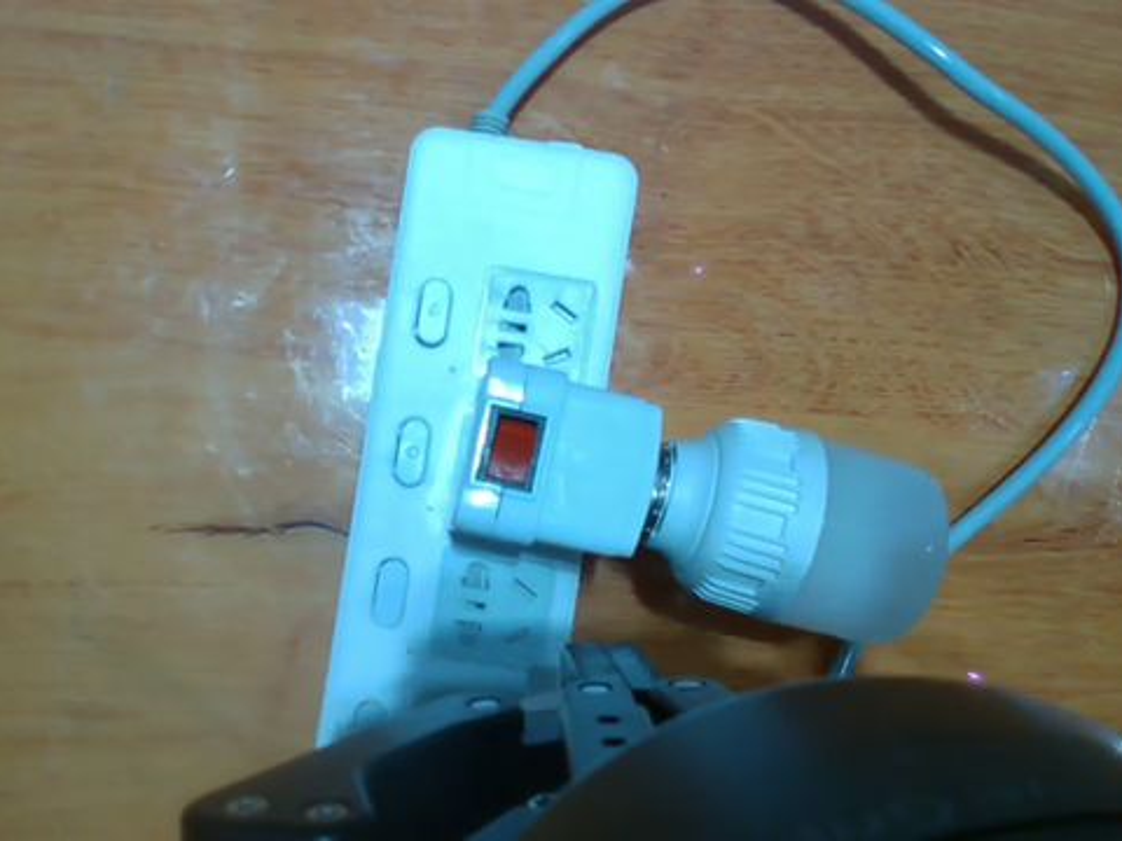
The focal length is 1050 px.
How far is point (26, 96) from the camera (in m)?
0.351
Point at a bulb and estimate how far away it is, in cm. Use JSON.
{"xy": [798, 522], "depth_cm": 24.7}
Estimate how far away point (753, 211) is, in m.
0.349
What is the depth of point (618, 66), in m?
0.351
